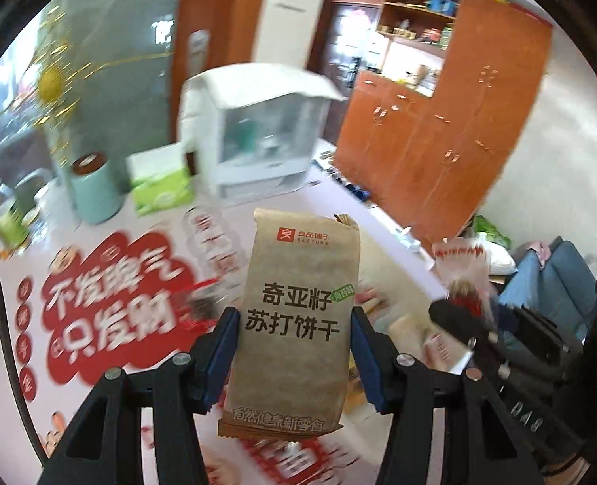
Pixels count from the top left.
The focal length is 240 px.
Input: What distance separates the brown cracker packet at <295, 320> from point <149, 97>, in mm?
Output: The distance from the brown cracker packet at <295, 320> to point <149, 97> is 582 millimeters.
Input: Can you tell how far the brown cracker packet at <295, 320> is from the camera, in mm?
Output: The brown cracker packet at <295, 320> lies at roughly 111 millimeters from the camera.
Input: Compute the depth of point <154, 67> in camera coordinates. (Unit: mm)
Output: Point <154, 67> lies at roughly 360 millimeters from the camera.
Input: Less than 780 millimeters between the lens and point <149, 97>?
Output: yes
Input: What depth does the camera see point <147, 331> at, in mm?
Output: Measured from the camera, point <147, 331> is 297 millimeters away.
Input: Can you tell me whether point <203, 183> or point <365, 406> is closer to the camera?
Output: Of point <203, 183> and point <365, 406>, the shallower in depth is point <365, 406>.
